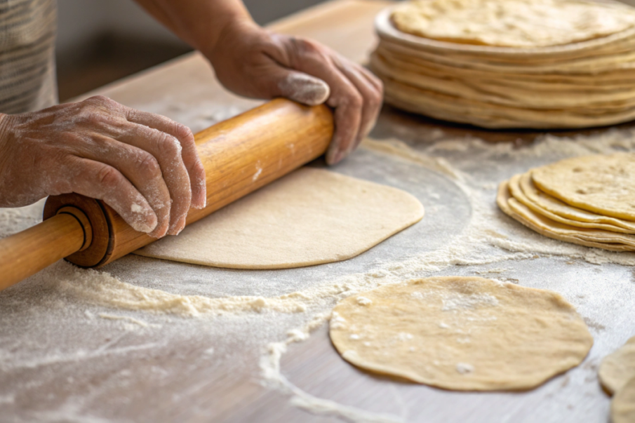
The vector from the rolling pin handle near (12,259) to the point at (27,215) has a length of 138 mm.
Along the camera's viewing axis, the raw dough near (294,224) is 672 mm out.
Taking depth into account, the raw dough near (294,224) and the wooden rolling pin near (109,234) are 132 mm apart.
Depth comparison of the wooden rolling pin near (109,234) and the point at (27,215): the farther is the point at (27,215).
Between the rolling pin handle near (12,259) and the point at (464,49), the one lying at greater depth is the point at (464,49).
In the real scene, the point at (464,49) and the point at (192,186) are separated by 294 mm, point to point.
